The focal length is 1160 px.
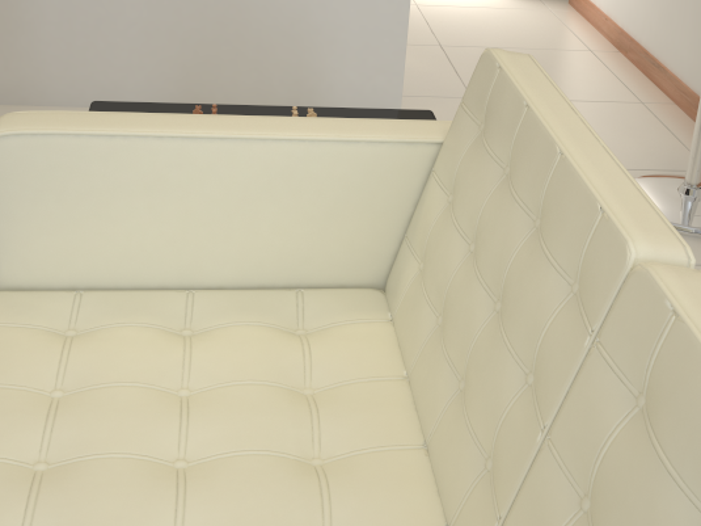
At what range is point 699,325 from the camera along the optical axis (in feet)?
3.72

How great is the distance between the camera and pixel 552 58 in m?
5.09

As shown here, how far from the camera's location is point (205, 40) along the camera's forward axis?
4.09 meters

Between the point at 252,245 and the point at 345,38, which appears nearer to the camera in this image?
the point at 252,245

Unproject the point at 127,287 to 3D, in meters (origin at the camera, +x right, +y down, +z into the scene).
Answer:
(-0.40, 0.04, 2.11)

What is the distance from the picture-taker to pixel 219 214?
2.06 metres

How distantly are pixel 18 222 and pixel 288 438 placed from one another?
2.15ft

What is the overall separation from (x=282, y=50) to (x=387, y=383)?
2471mm

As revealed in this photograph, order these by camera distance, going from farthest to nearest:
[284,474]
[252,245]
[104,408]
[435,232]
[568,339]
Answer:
1. [252,245]
2. [435,232]
3. [104,408]
4. [284,474]
5. [568,339]

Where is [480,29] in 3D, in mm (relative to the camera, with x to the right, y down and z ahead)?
(616, -1106, 5436)

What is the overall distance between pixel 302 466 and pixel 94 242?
2.03ft

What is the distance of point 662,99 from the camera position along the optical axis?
468 cm

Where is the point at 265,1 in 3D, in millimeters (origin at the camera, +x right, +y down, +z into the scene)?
(-302, -922, 4041)

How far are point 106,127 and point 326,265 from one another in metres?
0.47

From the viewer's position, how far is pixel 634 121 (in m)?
4.42

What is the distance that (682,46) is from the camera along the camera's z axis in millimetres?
4590

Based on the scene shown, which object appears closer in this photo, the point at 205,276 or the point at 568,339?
the point at 568,339

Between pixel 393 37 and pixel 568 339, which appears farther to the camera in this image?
pixel 393 37

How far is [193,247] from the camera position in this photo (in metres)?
2.08

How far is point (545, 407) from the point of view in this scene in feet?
4.54

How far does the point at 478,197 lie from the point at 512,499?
537 millimetres

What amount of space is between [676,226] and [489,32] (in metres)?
2.14

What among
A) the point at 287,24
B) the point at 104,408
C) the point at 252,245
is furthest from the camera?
the point at 287,24
